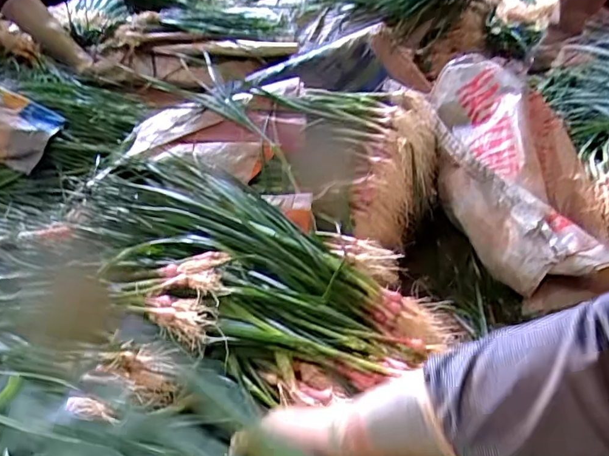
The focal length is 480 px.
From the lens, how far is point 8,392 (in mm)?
519

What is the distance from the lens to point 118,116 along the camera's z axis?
1.10m

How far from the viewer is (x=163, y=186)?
29.32 inches

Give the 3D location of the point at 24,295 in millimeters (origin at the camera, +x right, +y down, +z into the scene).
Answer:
(-389, 94, 637)

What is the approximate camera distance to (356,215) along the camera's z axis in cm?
74.0

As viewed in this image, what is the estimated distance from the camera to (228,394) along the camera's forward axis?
492 mm

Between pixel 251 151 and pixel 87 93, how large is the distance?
0.62 meters

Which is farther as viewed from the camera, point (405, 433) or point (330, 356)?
point (330, 356)

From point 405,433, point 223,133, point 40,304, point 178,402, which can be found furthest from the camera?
point 223,133

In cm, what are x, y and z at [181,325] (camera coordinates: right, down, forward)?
(-13.7, 10.9, 52.3)

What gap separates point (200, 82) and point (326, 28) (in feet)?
1.92

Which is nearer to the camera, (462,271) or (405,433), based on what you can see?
(405,433)

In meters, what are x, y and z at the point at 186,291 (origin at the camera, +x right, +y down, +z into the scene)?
(-0.148, 0.080, 0.584)

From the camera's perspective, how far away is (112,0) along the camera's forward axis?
7.946 feet

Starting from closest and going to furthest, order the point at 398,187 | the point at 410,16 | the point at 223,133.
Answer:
the point at 398,187
the point at 223,133
the point at 410,16

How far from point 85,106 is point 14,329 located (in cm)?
67.3

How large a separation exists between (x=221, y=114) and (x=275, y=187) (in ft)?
0.60

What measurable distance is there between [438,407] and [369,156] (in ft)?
1.62

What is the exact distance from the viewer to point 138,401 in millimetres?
480

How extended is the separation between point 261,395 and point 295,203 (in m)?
0.31

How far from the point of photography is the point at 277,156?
76.6cm

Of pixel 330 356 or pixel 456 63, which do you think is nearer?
pixel 330 356

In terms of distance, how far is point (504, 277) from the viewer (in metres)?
0.68
